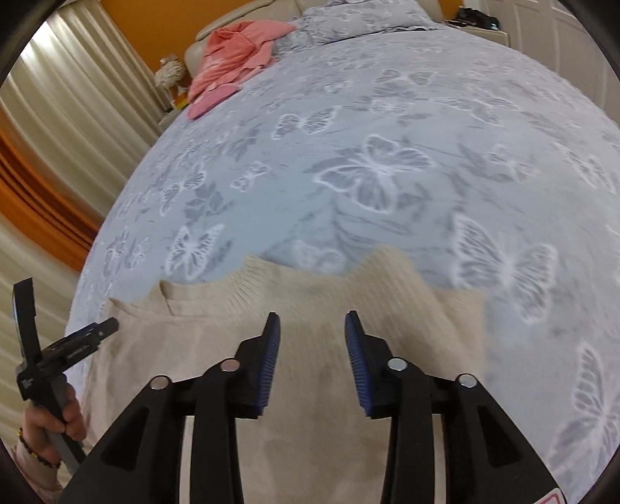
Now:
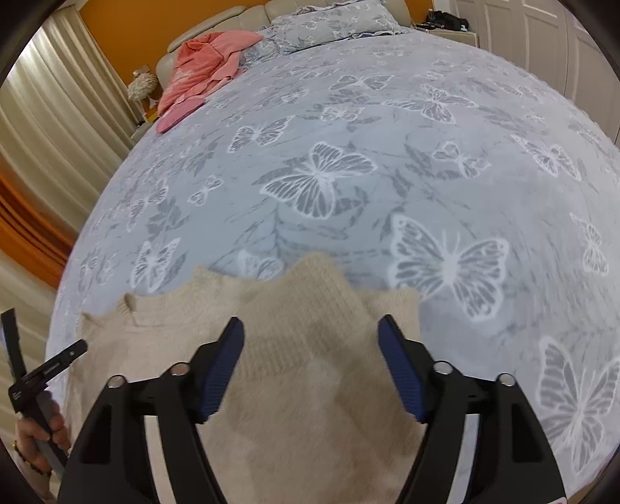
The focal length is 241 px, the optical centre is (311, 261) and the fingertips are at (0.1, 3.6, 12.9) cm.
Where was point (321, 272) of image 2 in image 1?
[396, 267]
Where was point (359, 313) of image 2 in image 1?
[435, 311]
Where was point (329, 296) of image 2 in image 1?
[405, 292]
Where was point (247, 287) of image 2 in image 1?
[308, 279]
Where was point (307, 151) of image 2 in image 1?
[360, 143]
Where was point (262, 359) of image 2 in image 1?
[330, 355]
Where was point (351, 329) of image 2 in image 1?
[428, 327]
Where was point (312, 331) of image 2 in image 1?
[386, 328]
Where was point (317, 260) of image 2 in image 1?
[391, 254]
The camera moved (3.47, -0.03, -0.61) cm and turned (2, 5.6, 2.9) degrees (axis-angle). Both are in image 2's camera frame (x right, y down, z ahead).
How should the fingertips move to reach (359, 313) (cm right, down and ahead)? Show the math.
Match in image 1: (435, 311)
Lens distortion: too large to triangulate
Estimated depth ≈ 13.9 cm
Right of the camera = (x − centre x) × depth ÷ focal length = (359 − 311) × 13.9 ÷ 241 = 2.8 cm
Down from the camera = (y − centre y) × depth ÷ focal length = (313 − 261) × 13.9 ÷ 241 = 3.0 cm
From the fingertips = (right, down, depth) − fingertips = (2.8, 3.0, 13.9) − (0.1, 3.6, 12.9) = (2.7, -0.6, 1.0) cm
Between the fingers? maybe
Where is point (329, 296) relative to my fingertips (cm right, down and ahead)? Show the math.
Match in image 1: (405, 292)
Lens distortion: too large to triangulate
Estimated depth ≈ 14.9 cm
Right of the camera = (x − centre x) × depth ÷ focal length = (329 − 311) × 14.9 ÷ 241 = 1.1 cm
Down from the camera = (y − centre y) × depth ÷ focal length = (296 − 261) × 14.9 ÷ 241 = 2.2 cm
From the fingertips = (right, down, depth) − fingertips = (1.1, 2.2, 14.9) − (0.1, 3.6, 12.9) = (1.0, -1.4, 2.0) cm
Between the fingers? no
